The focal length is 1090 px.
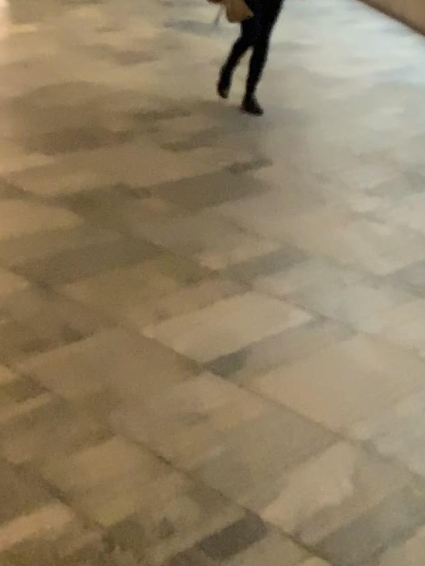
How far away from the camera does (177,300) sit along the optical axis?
3793mm

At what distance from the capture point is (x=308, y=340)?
3579 millimetres

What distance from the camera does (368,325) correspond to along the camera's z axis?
12.3ft

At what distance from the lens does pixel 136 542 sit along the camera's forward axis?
2.50m

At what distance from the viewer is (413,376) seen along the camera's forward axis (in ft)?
11.2

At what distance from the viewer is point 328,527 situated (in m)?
2.62

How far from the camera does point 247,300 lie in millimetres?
3847

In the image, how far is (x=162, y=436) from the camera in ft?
9.66
